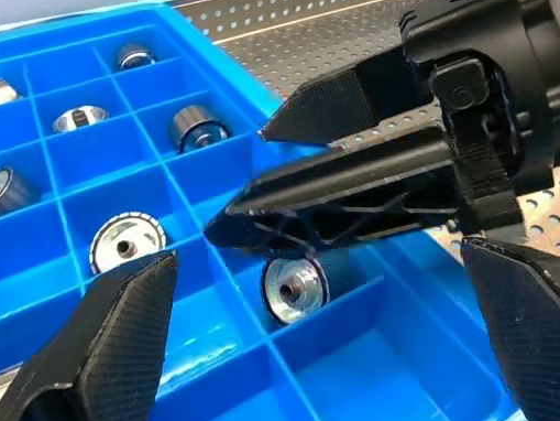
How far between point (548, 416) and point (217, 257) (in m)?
0.12

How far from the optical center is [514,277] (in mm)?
83

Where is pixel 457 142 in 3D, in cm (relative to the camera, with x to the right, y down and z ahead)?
(4.9, -1.9, 11.9)

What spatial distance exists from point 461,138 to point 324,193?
44 millimetres

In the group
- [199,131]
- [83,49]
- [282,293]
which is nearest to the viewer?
[282,293]

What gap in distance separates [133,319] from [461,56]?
10.2 centimetres

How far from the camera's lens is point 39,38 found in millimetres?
290

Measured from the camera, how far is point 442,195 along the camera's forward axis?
0.11 m

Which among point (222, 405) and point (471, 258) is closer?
point (471, 258)

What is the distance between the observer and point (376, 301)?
17.4 centimetres

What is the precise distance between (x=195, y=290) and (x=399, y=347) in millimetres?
91

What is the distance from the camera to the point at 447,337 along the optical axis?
0.483 feet

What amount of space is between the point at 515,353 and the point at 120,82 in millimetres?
272

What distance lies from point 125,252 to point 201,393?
0.241 feet

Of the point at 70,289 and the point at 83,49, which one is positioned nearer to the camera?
the point at 70,289

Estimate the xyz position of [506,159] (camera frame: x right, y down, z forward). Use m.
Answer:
(0.063, -0.014, 0.120)

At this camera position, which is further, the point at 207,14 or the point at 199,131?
the point at 207,14

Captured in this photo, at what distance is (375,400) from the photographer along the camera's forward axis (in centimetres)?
16.9

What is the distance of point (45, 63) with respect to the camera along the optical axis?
0.969ft

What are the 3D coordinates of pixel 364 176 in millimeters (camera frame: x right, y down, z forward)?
(21, -8, 107)

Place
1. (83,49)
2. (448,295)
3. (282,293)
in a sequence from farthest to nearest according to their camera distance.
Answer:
(83,49), (282,293), (448,295)

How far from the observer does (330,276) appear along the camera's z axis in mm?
175

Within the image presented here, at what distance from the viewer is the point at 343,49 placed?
42.5 centimetres
